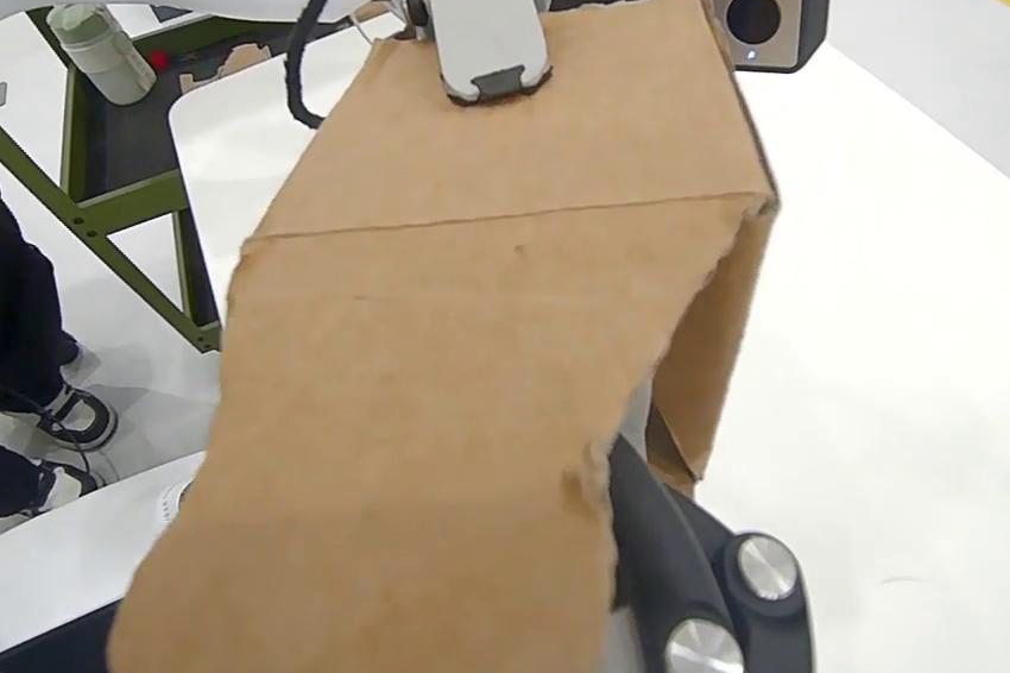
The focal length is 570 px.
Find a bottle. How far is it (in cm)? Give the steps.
Pixel: (107, 51)
Edges: (77, 68), (125, 33)
Size in pixels = √((125 − 77)² + (68 − 33)²) = 59 px
Actual size ≈ 7.6 cm
Distance = focal length × actual size / size in pixels = 570 × 7.6 / 59 = 73.4 cm
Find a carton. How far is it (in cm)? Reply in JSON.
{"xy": [484, 284], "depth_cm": 7.2}
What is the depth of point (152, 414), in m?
1.03
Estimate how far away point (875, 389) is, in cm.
35.7
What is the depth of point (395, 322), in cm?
6.9
